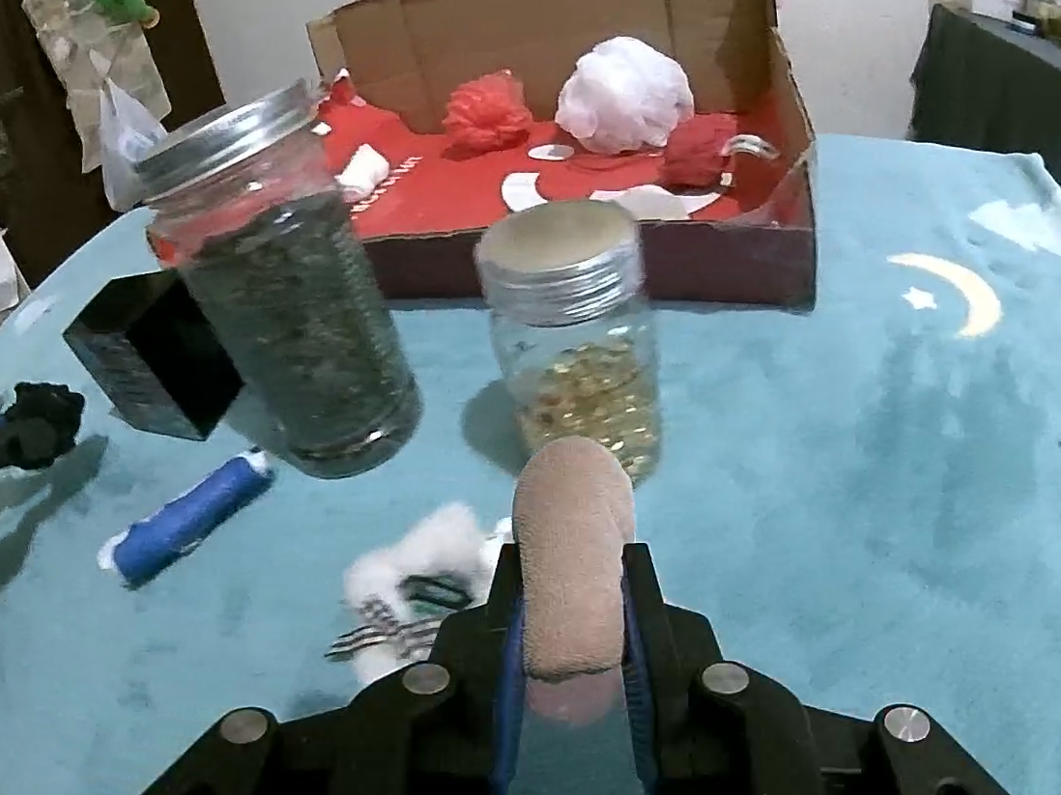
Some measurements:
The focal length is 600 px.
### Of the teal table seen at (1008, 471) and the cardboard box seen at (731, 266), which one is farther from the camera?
the cardboard box

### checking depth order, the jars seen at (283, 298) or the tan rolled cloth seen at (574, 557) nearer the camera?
the tan rolled cloth

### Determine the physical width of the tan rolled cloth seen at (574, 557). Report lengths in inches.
0.7 inches

